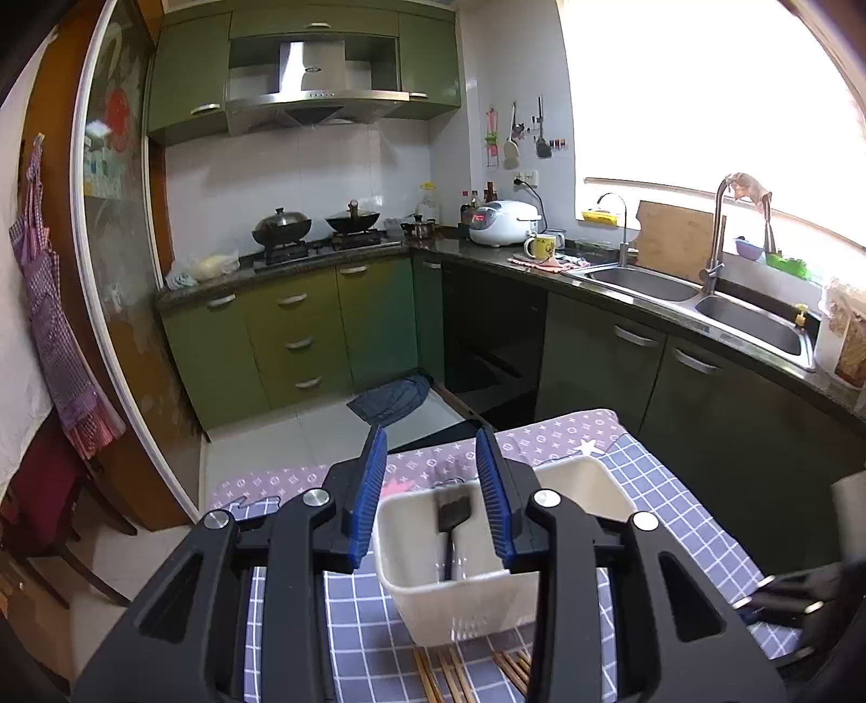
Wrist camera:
[INFO] the sink tap seen at (623, 247) ↔ the cloth seen at (392, 401) distance: 1.35 m
[INFO] the cloth seen at (392, 401) longest visible dimension: 0.44 m
[INFO] the sink tap seen at (623, 247) observed depth: 1.05 m
